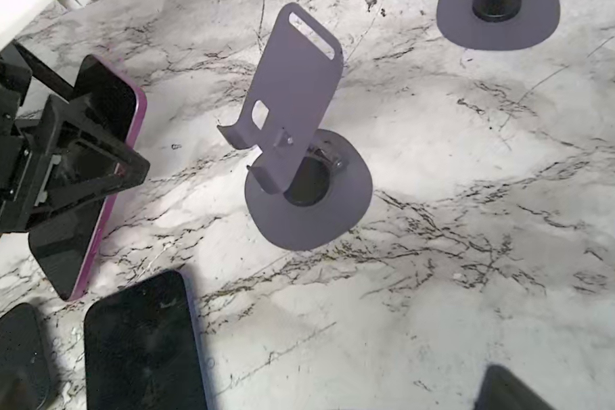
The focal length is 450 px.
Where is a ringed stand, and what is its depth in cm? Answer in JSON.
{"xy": [295, 162], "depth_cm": 24.3}
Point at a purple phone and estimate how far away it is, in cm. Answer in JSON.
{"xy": [65, 239], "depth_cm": 29.8}
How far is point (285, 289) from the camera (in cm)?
27.8
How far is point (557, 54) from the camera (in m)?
0.32
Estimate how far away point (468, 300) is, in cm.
24.5
